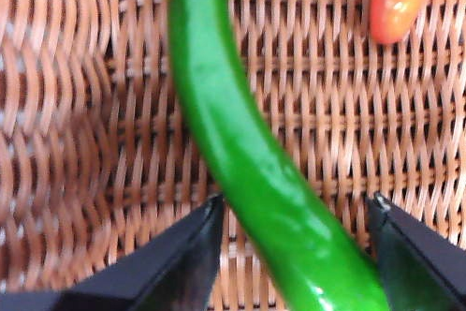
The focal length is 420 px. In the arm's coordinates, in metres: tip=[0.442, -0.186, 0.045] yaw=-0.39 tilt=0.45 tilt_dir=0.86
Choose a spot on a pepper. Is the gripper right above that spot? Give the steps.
Pepper: pixel (244, 150)
Spot straight below the gripper: (296, 208)
Error right in the image ≈ -0.016 m
Error up in the image ≈ 0.018 m
Image right, in the arm's axes = (cos(yaw), sin(yaw)) = (cos(-0.39), sin(-0.39)) = (0.925, -0.380)
Image up, in the arm's axes = (-sin(yaw), cos(yaw)) = (0.380, 0.925)
Move = error right * image right + error up * image up = -0.016 * (0.925, -0.380) + 0.018 * (0.380, 0.925) = (-0.008, 0.023) m
New position = tip + move = (0.442, -0.186) + (-0.008, 0.023) = (0.434, -0.163) m
Distance to move = sqrt((-0.008)^2 + 0.023^2) = 0.024 m
Lined up (within 0.02 m)? 0.024 >= 0.02, so no
